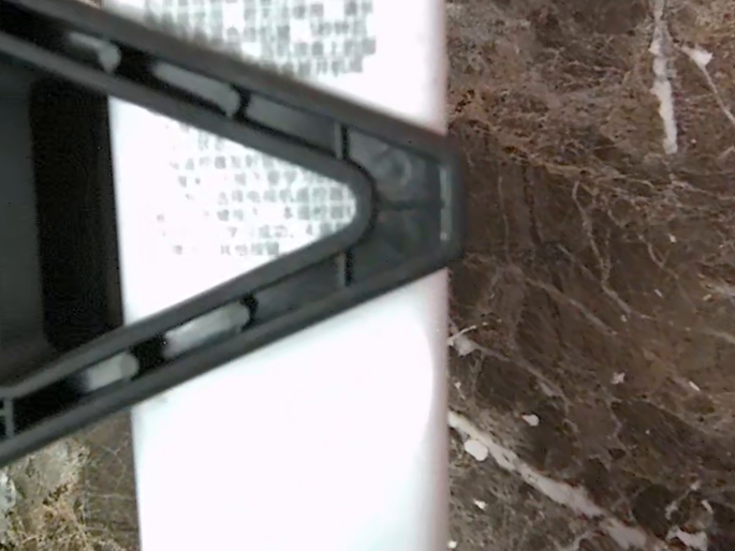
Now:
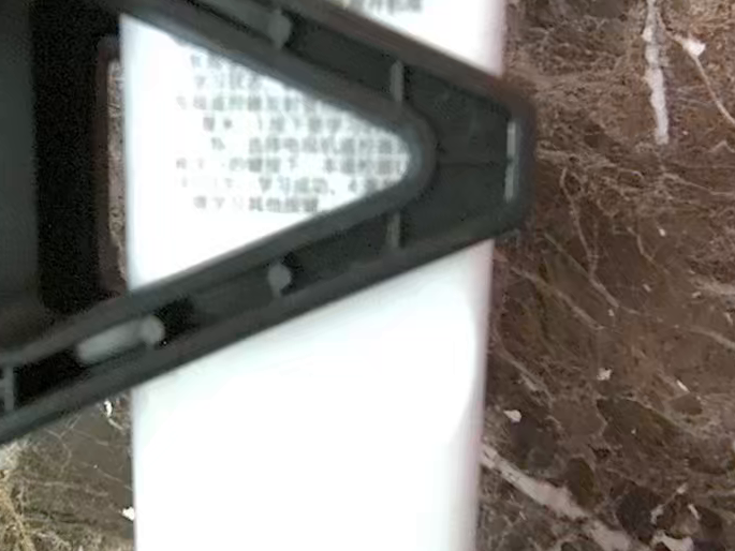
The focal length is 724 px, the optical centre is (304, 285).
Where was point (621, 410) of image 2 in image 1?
[635, 411]
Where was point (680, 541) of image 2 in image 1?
[695, 536]
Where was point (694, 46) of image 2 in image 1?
[701, 56]
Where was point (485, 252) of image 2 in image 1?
[439, 281]
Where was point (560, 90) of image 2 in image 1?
[571, 107]
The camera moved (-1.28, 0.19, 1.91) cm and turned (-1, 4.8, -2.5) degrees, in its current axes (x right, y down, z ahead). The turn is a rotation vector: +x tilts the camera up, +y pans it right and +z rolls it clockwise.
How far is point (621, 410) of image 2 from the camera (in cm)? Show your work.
Same point in image 1: (635, 411)
Lens distortion: small, but non-square pixels can throw off triangulation
Depth by eye ≈ 22.7 cm
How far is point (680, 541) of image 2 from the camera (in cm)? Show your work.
Same point in image 1: (695, 536)
Lens distortion: small, but non-square pixels can throw off triangulation
Depth by eye ≈ 21.0 cm
